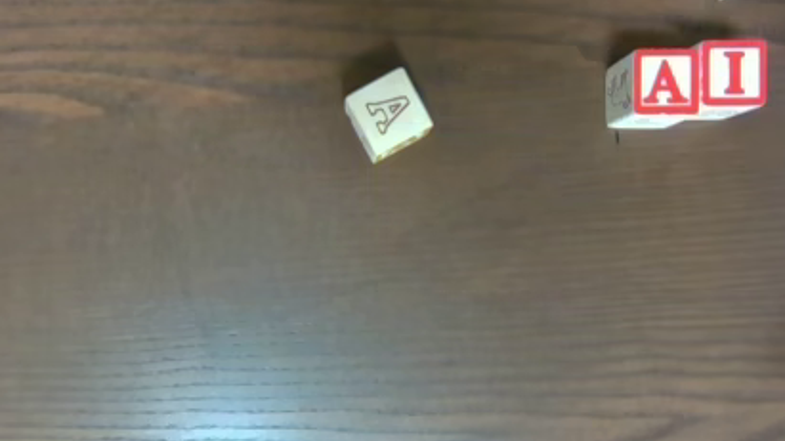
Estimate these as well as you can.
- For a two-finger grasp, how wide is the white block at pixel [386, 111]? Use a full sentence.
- The width across the white block at pixel [386, 111] works out to 32 millimeters.
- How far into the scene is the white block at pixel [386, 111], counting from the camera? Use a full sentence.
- From where the picture was taken, the white block at pixel [386, 111] is about 280 millimeters away.
